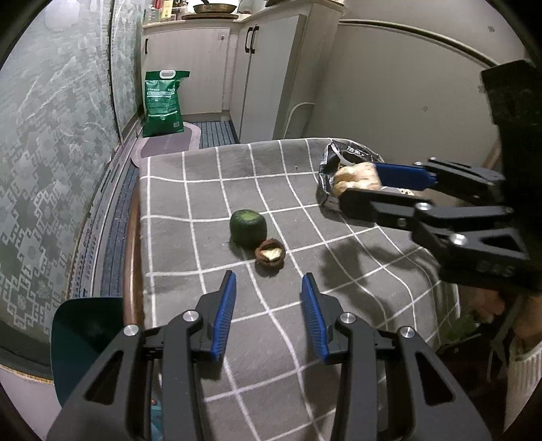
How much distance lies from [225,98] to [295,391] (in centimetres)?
145.4

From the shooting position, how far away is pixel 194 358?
6.3 cm

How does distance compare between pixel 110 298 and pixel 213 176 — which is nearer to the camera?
pixel 213 176

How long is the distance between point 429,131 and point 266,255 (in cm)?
25.8

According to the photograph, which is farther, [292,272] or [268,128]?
[268,128]

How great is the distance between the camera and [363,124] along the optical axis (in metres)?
0.308

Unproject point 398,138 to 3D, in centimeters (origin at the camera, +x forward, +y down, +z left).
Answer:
(24.4, -12.7, -18.9)

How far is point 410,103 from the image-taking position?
0.667 feet

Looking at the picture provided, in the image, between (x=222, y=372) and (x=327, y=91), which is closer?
(x=222, y=372)

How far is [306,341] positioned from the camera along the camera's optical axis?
0.094 m

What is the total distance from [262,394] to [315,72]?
569mm

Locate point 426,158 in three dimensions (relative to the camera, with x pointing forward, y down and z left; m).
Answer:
(0.205, -0.086, -0.206)

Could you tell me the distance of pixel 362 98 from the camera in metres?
0.292

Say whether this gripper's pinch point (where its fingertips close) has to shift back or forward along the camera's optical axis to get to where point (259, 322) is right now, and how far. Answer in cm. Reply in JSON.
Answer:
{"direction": "back", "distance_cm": 2.8}

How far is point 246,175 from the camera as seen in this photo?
19.0cm

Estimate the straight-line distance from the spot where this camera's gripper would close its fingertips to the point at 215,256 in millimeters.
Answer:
40

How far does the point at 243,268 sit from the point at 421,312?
0.470 feet

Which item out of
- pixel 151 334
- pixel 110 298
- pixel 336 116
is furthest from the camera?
pixel 336 116

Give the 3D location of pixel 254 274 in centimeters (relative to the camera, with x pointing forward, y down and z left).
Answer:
(13.4, 3.3, 1.0)

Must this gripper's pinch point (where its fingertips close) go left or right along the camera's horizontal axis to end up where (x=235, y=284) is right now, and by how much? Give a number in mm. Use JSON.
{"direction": "left", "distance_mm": 20}

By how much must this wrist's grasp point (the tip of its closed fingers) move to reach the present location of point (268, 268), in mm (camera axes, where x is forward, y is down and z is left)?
(9, -5, 1)

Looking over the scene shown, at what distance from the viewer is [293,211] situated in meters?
0.181

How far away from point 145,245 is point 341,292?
130mm

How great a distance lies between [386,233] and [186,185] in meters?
0.187

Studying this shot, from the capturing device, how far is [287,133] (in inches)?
20.94

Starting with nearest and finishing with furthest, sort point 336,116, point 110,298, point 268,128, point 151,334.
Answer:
1. point 151,334
2. point 110,298
3. point 336,116
4. point 268,128

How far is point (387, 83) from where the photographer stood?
0.754 feet
